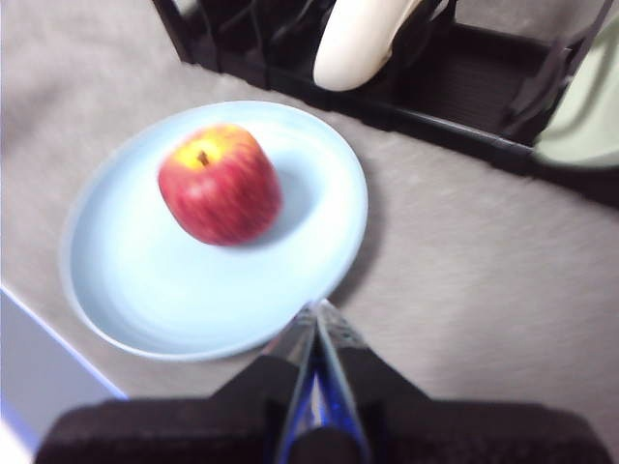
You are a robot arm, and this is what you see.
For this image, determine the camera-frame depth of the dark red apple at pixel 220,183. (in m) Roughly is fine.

0.24 meters.

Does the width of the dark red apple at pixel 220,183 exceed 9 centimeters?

No.

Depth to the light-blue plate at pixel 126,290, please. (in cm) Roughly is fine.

28 centimeters.

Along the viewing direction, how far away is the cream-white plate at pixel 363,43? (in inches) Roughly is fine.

9 inches.

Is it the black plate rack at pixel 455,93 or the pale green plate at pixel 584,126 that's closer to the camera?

The pale green plate.

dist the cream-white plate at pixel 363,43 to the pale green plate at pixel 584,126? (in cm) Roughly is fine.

16 centimeters.

